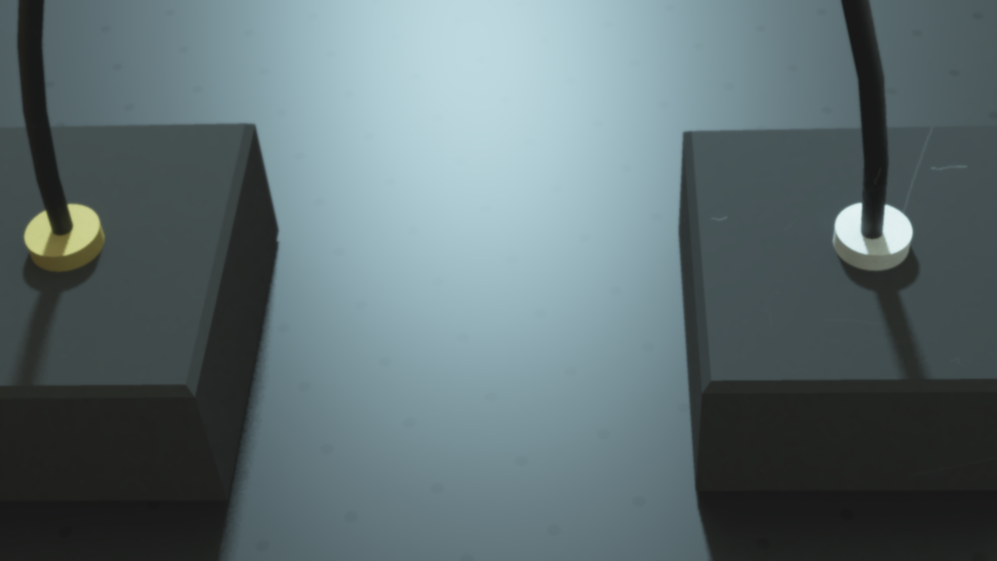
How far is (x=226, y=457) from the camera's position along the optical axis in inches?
14.12

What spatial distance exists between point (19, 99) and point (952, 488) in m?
0.300

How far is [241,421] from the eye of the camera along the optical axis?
37.5 cm

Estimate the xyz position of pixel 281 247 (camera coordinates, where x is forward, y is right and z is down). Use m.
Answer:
(0.420, -0.060, -0.009)

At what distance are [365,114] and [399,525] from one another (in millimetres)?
150

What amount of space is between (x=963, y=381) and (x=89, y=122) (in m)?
0.272

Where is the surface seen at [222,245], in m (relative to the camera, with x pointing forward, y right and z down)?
(0.362, -0.066, -0.008)

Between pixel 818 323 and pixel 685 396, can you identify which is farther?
pixel 685 396

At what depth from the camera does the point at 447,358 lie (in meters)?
0.389

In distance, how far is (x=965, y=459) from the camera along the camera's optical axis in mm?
342

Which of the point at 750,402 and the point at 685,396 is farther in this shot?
the point at 685,396

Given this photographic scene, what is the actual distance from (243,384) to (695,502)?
0.115m

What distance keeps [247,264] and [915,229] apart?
164mm

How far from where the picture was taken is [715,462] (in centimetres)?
34.6

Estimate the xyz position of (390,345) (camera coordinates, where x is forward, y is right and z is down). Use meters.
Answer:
(0.393, -0.028, 0.017)

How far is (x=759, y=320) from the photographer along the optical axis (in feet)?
1.112

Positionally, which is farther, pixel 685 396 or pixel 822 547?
pixel 685 396

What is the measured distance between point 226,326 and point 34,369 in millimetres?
46

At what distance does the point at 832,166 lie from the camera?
37.2 cm

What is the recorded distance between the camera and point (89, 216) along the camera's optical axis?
1.189 feet

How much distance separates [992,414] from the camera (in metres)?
0.330
